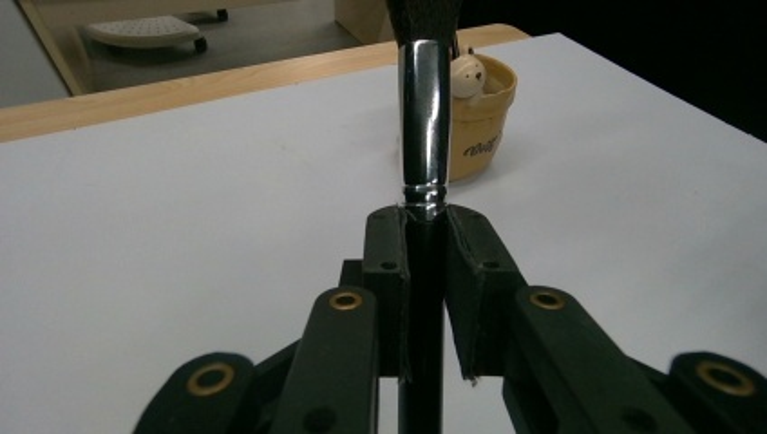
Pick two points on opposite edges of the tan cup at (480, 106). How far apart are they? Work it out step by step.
Actual size ~ 9.9 cm
Edge pixels: (459, 180), (494, 60)
Apparent size = sqrt((494 - 459)**2 + (180 - 60)**2) = 125 px
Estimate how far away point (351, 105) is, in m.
0.392
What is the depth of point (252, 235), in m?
0.271
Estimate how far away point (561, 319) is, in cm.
6.5
